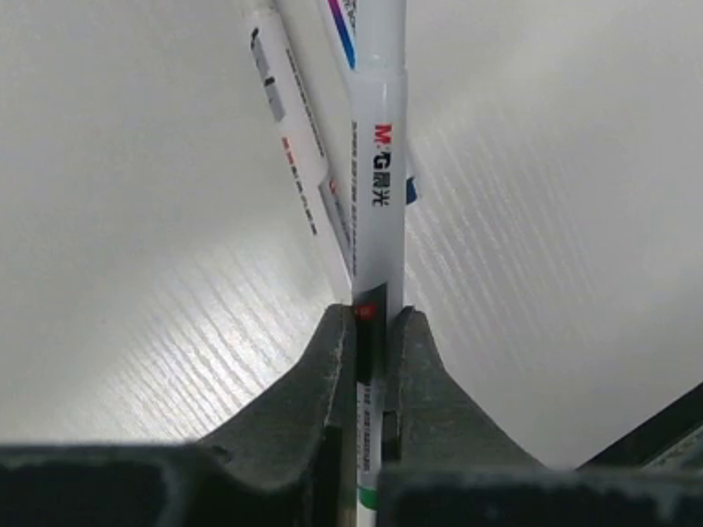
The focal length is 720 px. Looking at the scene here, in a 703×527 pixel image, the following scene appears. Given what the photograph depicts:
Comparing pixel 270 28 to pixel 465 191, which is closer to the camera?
pixel 270 28

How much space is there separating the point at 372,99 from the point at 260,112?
8.2cm

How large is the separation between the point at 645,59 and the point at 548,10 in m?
0.039

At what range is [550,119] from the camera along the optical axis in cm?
22.1

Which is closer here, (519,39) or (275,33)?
(275,33)

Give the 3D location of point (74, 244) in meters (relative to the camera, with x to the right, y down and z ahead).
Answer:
(-0.074, -0.005, 0.199)

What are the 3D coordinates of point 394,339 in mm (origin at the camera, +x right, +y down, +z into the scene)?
(8, 13, 125)

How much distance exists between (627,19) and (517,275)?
0.293ft

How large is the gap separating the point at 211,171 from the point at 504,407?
127mm

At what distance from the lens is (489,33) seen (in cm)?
20.9

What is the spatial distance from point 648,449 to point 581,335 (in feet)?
0.211

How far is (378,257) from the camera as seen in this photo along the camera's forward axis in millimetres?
135

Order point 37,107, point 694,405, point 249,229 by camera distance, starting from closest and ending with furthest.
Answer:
point 37,107
point 249,229
point 694,405

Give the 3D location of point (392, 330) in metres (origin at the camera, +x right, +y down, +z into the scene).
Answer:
(0.008, 0.012, 0.132)

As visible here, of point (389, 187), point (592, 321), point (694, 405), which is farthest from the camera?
point (694, 405)

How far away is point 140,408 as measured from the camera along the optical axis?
21.6cm

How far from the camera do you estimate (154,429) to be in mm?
219

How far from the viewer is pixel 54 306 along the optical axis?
0.665 feet

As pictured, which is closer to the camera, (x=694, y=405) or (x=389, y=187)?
(x=389, y=187)

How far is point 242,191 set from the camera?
20.5 centimetres

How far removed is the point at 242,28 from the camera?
193mm

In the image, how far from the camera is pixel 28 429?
0.210 metres
